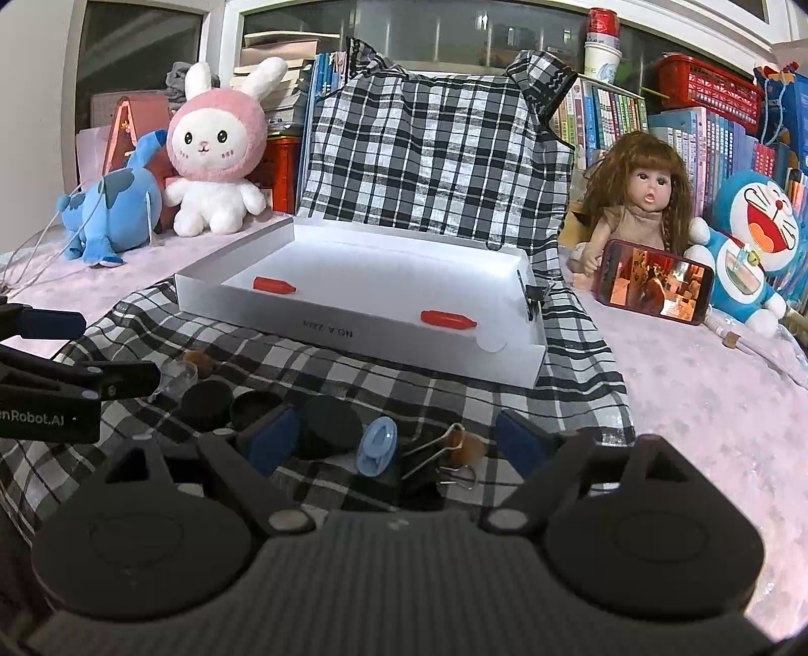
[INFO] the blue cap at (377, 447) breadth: 0.7 inches
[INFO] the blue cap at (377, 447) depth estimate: 7.2 inches
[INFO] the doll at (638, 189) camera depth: 15.7 inches
